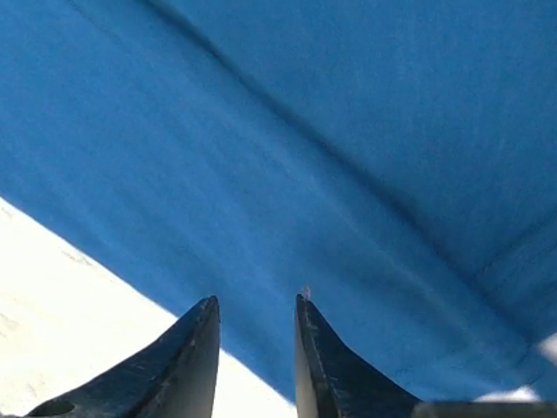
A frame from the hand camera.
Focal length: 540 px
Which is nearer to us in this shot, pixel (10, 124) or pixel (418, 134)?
Pixel (418, 134).
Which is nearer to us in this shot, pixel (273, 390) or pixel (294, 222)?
Pixel (294, 222).
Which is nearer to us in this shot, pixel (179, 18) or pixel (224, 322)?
Pixel (179, 18).
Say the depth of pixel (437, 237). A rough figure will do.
About 151 millimeters.
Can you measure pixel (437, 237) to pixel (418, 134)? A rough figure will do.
approx 32 millimeters
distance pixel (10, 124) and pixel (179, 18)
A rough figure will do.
Roughly 81 millimeters.
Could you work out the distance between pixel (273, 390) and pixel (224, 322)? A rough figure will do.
About 44 millimeters apart.
